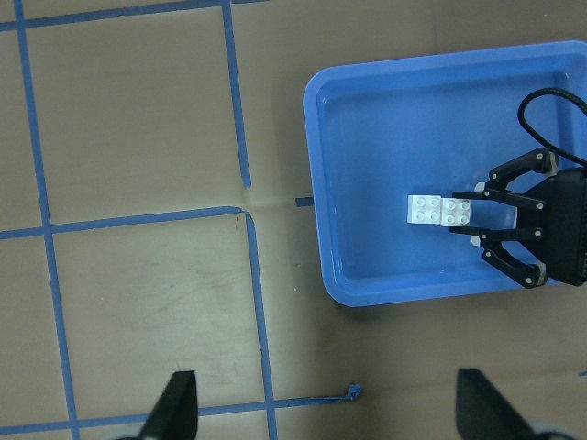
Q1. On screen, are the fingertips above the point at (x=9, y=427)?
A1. Yes.

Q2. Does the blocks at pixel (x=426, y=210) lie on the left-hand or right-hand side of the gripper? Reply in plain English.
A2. The blocks at pixel (x=426, y=210) lies to the gripper's right.

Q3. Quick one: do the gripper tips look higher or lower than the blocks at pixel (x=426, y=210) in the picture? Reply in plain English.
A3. In the picture, the gripper tips appear lower than the blocks at pixel (x=426, y=210).

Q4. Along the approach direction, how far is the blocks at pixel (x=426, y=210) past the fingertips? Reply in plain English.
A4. The axial distance from the jaws to the blocks at pixel (x=426, y=210) is 328 mm.

